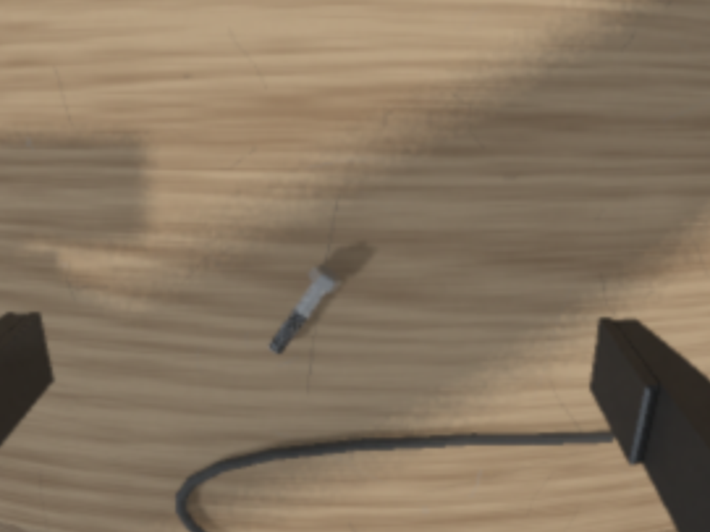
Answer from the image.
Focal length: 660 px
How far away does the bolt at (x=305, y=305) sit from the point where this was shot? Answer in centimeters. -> 22.2 centimeters.
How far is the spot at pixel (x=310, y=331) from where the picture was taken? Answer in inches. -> 9.2 inches.
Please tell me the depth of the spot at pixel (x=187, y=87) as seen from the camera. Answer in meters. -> 0.203 meters.
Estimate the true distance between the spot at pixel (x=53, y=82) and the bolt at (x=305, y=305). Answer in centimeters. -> 11.4 centimeters.
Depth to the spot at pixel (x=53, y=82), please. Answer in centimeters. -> 20.2 centimeters.
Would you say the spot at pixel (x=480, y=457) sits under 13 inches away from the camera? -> Yes.
